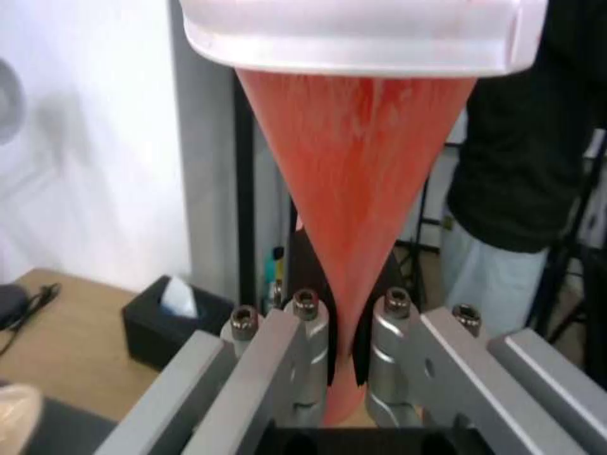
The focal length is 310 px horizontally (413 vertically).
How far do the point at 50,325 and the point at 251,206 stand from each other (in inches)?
20.39

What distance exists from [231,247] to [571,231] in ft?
3.538

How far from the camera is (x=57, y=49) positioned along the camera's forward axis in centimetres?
67.7

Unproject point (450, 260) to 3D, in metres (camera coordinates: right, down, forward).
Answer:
(0.468, 0.079, 0.993)

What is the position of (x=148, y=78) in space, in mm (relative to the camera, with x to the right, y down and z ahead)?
(-330, -234, 637)

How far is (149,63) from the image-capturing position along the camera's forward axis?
0.627 metres

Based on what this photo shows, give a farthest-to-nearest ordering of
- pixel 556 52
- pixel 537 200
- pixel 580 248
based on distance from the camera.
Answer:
pixel 580 248 > pixel 537 200 > pixel 556 52

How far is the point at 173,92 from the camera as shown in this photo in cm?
63.1

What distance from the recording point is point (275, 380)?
0.070 meters

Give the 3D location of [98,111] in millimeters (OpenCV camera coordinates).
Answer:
(-475, -200, 694)

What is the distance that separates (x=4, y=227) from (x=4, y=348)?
0.386 m

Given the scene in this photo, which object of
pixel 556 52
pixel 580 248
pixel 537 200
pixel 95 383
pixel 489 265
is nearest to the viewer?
pixel 95 383

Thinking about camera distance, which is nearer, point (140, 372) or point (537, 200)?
point (140, 372)

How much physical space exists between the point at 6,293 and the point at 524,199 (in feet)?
4.398

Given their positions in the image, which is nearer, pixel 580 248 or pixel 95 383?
pixel 95 383

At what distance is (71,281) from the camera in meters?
0.843

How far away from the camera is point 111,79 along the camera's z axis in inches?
26.05

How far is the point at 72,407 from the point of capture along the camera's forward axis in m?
0.562

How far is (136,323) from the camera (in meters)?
0.603

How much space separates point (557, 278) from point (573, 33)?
62.8 cm

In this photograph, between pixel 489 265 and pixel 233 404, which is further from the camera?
pixel 489 265

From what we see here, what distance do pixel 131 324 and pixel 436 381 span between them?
668mm

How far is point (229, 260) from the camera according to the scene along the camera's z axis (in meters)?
0.926
